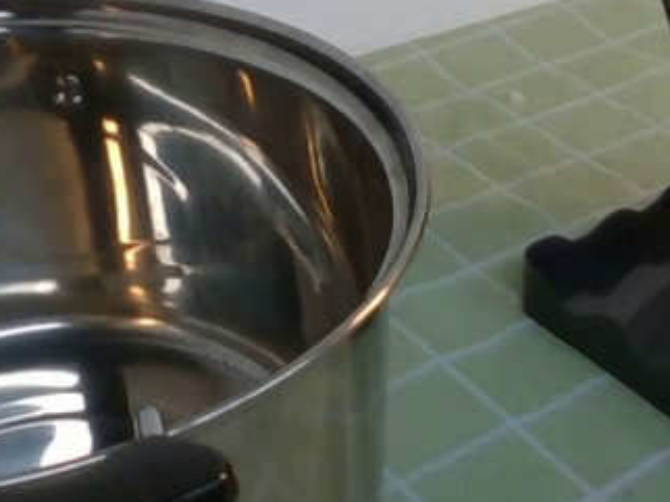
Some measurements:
Looking at point (x=406, y=128) and point (x=652, y=494), what sits nearer the lens is point (x=406, y=128).
In this image, the depth of point (x=317, y=28) is roughly 66.0 centimeters.
The estimated depth of point (x=325, y=142) from the camera is 38.2 centimeters.
The estimated distance from point (x=652, y=494) to point (x=175, y=28) is 21.8 centimeters.
